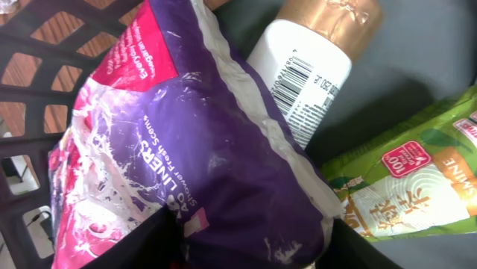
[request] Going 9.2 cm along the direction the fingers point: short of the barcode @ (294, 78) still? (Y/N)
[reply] N
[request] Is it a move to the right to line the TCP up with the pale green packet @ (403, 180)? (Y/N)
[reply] Y
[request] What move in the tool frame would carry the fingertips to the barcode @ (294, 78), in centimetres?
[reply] Move 2.6 cm to the right, 4.6 cm up and 4.2 cm forward.
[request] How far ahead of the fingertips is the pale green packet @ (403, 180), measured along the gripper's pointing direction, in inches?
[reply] Around 0.3 in to go.
